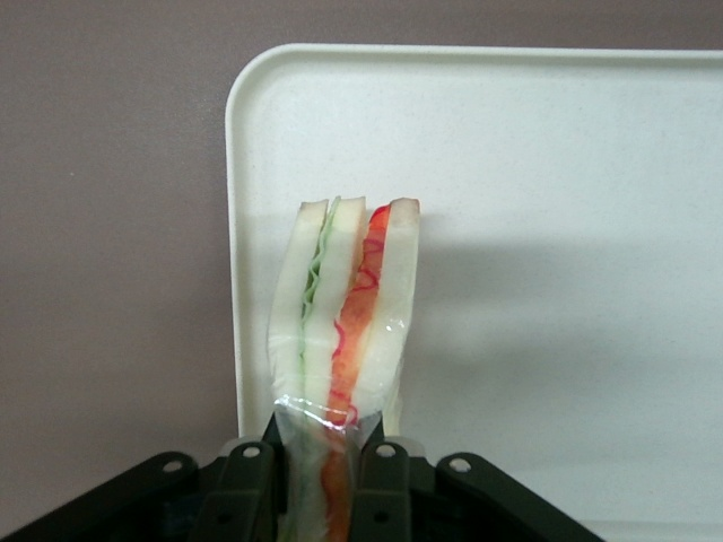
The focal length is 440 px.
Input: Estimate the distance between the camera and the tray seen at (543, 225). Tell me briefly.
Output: It's 8.5 inches away.
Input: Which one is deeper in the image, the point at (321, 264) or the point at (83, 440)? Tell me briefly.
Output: It's the point at (83, 440).
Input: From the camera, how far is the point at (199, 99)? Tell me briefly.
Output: The depth is 8.3 inches.
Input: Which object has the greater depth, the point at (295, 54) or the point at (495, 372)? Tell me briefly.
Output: Farther: the point at (495, 372)
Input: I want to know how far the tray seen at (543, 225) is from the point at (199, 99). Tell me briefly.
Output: roughly 7.0 inches
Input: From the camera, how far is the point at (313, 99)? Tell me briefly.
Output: 8.1 inches, roughly.
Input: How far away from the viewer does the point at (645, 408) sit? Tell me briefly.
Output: About 9.3 inches.
